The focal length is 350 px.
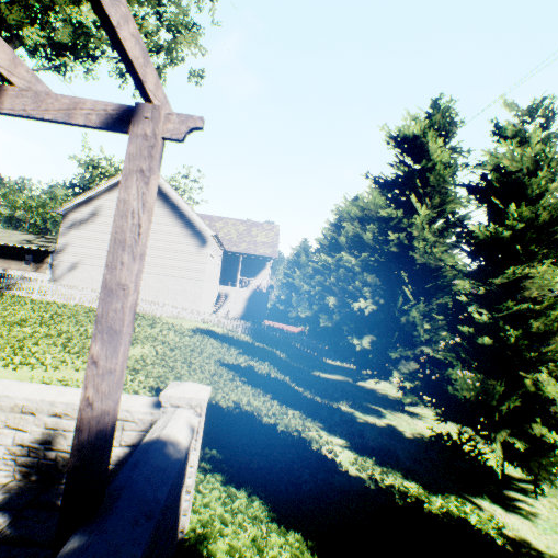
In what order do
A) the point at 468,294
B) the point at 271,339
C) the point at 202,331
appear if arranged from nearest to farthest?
the point at 468,294 → the point at 202,331 → the point at 271,339

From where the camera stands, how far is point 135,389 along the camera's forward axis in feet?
27.2

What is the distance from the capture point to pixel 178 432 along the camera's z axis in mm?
2974

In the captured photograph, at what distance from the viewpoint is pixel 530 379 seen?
7470 millimetres

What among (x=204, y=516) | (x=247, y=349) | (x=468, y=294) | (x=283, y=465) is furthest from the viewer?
(x=247, y=349)

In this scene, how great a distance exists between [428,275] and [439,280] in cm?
57

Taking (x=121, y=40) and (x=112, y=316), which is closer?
(x=121, y=40)

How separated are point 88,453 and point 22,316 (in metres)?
15.1

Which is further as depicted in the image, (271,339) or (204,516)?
(271,339)

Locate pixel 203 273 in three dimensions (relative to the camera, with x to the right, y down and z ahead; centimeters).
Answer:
(-530, -43, 2442)

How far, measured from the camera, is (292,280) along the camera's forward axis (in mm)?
46725

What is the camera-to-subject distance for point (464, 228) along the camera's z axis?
9.12 meters

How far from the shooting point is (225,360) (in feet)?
45.9

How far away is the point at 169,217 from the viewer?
24.4 m

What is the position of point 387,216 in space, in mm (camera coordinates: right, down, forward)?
(4113, -2401, 13281)

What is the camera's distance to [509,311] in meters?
7.61

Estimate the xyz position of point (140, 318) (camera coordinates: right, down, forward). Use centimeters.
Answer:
(-761, 213, 1931)

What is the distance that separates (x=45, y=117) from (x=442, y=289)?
44.0ft

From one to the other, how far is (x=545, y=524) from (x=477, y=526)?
1.83m

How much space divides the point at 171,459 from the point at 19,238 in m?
57.0

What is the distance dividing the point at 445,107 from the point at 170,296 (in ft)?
63.4

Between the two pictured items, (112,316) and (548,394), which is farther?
(548,394)

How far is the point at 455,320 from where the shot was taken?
29.3 feet
